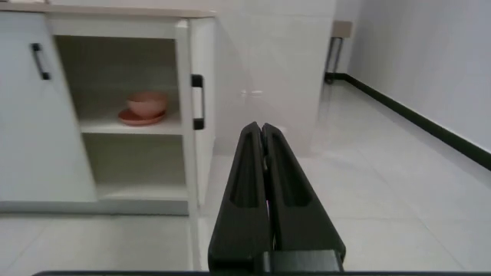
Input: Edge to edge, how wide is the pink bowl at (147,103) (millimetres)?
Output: Around 126 mm across.
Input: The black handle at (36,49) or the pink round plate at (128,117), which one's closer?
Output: The black handle, it seems.
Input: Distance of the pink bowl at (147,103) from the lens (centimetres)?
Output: It's 84.1 cm away.
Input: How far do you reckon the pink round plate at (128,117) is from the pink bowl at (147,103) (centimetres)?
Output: Estimated: 9.0 cm.
